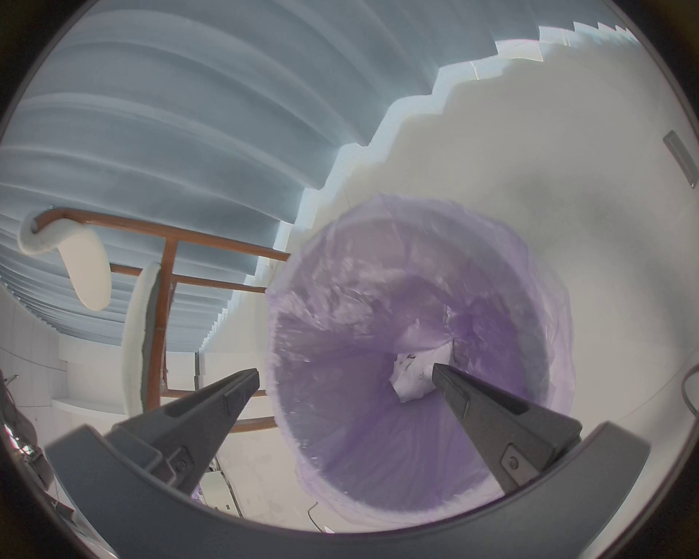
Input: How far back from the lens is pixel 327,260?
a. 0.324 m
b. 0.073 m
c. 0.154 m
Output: c
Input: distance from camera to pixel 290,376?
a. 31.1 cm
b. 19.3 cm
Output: b
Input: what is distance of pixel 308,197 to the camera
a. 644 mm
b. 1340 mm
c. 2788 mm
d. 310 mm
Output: a
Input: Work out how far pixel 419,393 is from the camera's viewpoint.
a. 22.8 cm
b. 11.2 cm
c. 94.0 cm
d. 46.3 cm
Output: a
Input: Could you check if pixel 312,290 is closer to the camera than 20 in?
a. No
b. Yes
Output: b
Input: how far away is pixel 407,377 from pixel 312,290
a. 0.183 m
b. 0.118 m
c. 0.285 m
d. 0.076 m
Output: a
